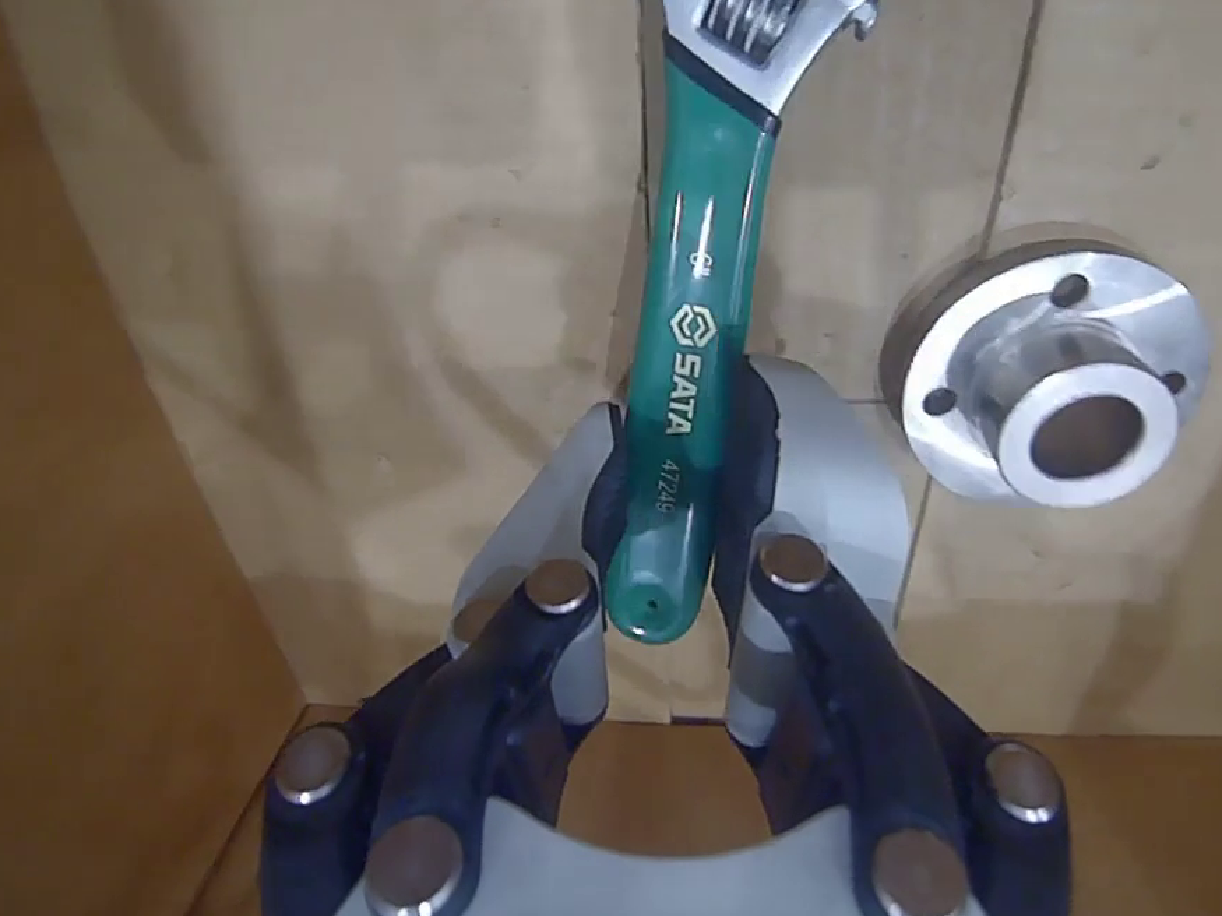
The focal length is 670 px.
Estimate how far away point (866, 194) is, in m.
0.119
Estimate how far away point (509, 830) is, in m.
0.062
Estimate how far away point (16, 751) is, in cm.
11.9
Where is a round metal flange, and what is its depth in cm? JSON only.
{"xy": [1052, 372], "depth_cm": 11.5}
